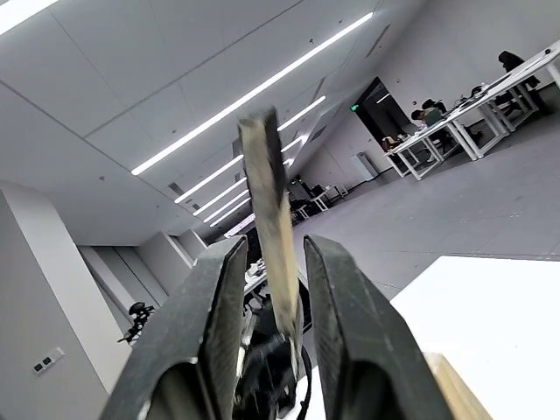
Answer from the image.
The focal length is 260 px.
Where along the depth axis is point (276, 166), counting from the camera? About 0.093 m.
Give me the depth of point (537, 365). About 0.349 m.
Estimate the real-world distance between point (537, 365) and point (528, 388). About 0.038 m.
For this image, determine the depth of point (528, 388). About 0.333 m.
depth from camera for point (420, 395) About 0.048 m.
Next, the distance between point (206, 310) and point (534, 392). About 0.468 m.
